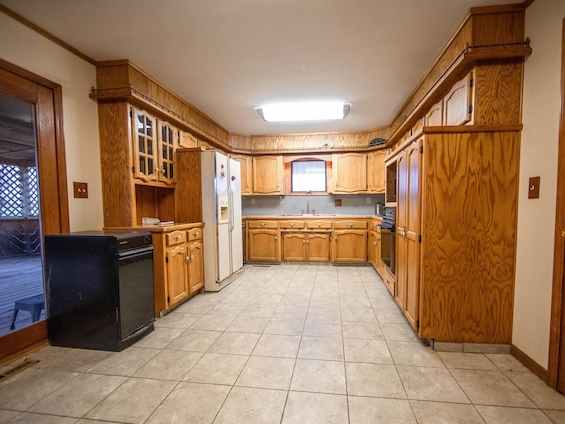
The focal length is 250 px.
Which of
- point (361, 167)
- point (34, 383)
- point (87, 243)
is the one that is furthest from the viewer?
point (361, 167)

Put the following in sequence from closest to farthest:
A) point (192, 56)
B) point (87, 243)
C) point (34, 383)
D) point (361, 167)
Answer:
point (34, 383)
point (87, 243)
point (192, 56)
point (361, 167)

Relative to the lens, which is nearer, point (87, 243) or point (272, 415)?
point (272, 415)

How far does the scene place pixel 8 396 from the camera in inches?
59.4

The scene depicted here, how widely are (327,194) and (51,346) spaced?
14.1ft

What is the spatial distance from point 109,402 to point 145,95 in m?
2.65

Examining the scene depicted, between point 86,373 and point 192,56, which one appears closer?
point 86,373

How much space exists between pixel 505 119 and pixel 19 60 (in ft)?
11.9

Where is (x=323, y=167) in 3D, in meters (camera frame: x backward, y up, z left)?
(-5.11, 0.89, -0.83)

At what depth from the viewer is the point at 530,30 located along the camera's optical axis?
172 cm

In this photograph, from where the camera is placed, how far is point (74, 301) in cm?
204

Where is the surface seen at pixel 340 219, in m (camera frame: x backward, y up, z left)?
(-4.47, -0.13, -1.03)

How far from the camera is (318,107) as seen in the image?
137 inches

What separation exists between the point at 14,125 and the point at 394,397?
10.8 feet

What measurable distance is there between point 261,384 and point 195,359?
58 centimetres

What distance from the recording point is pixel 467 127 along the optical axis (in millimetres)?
1788

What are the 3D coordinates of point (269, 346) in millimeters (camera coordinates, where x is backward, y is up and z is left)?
(-2000, -1057, 100)

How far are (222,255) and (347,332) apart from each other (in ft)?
6.20

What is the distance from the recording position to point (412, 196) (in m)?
2.16

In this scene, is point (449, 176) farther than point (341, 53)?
No

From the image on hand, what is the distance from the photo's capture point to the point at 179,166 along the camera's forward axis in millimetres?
3321

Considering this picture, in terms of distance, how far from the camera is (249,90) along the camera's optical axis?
3093mm

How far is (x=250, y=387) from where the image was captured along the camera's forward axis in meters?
1.54
